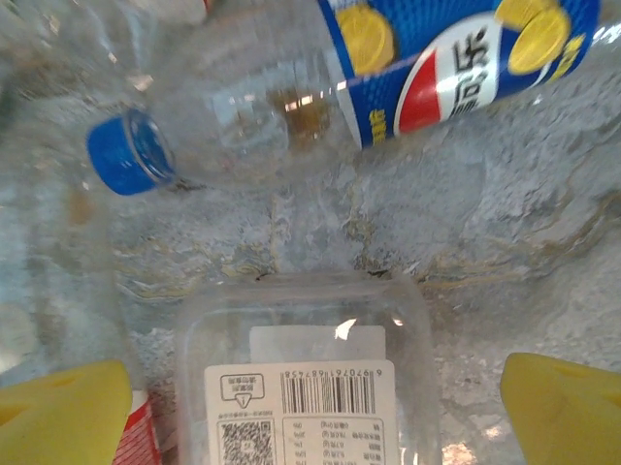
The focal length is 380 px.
> In the camera image, the white label located at (309, 412) is absent from which side of the blue cap located at (130, 155): left or right?
left
> Suppose the blue cap located at (130, 155) was accidentally set down in the white label located at (309, 412)'s spot. To return it, should it go right or left in this view?
left
